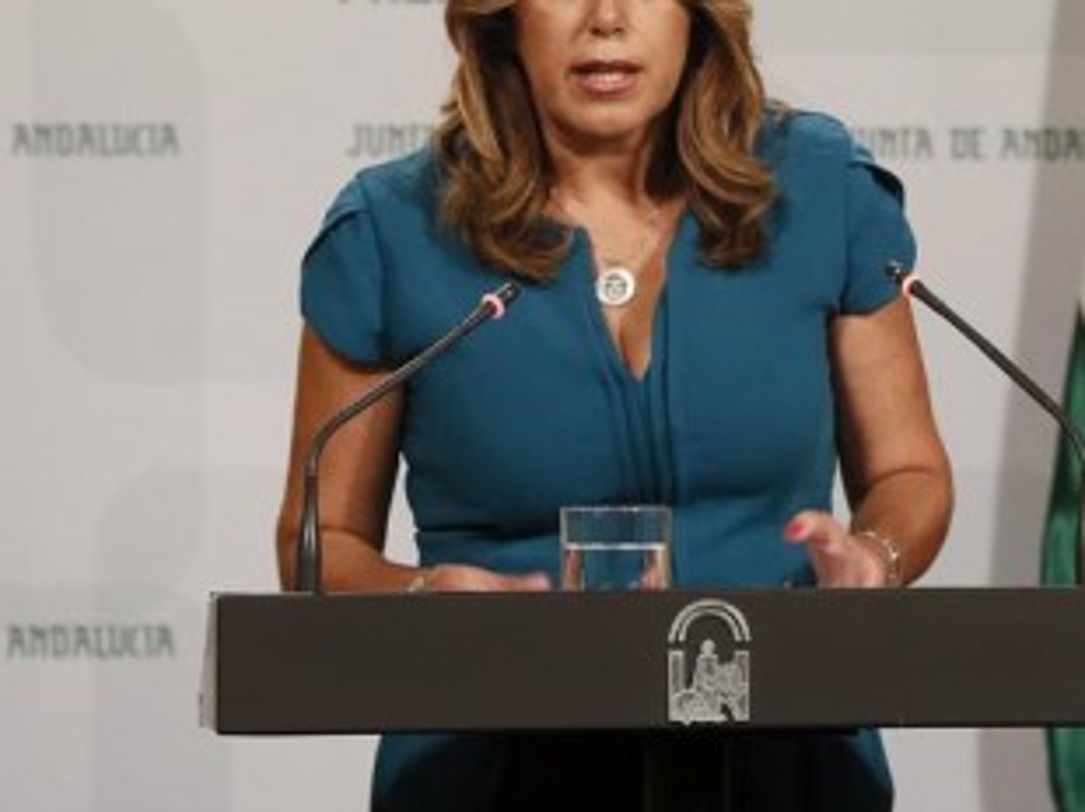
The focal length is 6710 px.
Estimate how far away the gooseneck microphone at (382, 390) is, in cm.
507.8
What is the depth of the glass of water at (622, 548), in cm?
502.7
